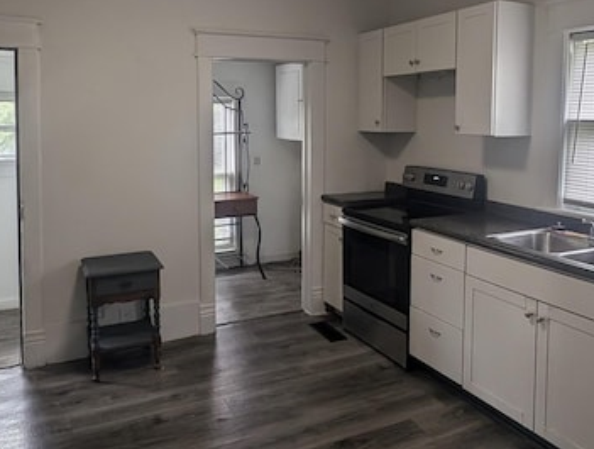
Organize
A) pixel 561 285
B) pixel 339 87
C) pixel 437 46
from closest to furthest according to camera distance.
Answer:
pixel 561 285
pixel 437 46
pixel 339 87

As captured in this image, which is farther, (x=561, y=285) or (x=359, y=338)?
(x=359, y=338)

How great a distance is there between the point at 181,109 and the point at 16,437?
2.12 meters

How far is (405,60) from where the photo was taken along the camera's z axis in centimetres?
384

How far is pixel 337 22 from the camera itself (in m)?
4.19

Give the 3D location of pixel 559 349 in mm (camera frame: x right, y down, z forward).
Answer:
(1179, 549, 2560)

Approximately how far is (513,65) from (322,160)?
1.67 meters

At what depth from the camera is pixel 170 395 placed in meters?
3.30

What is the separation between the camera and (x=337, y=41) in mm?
4223

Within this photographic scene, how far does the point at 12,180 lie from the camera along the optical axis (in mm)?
4728

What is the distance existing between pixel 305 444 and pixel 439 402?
0.85m

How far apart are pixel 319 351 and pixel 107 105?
2.16 metres

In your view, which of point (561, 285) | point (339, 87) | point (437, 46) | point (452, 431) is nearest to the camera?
point (561, 285)

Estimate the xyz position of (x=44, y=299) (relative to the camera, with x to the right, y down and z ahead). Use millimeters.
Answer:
(-1607, 456, 3629)

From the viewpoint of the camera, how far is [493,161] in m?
3.55

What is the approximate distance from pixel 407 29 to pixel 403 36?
6 cm

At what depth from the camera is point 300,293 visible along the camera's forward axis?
505 centimetres

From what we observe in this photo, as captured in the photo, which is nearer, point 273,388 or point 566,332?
point 566,332

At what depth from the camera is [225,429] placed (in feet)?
9.75

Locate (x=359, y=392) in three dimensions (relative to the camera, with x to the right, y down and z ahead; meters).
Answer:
(0.36, 0.95, 3.33)

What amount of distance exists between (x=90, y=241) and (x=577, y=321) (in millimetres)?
2869

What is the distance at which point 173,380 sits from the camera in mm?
3476

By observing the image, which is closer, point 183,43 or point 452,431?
point 452,431
